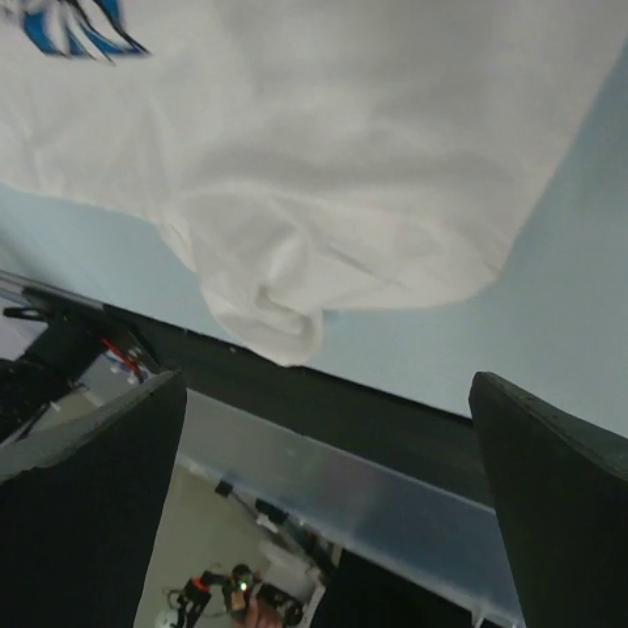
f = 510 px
Input: How much further along its pointing direction must the tool tip go to reach the level of the shirt at (x=339, y=157) in millimeters?
Output: 105 mm
Input: In the left-right direction, how far is the shirt at (x=339, y=157) from the fingers in millimeters?
Output: Right 4 mm
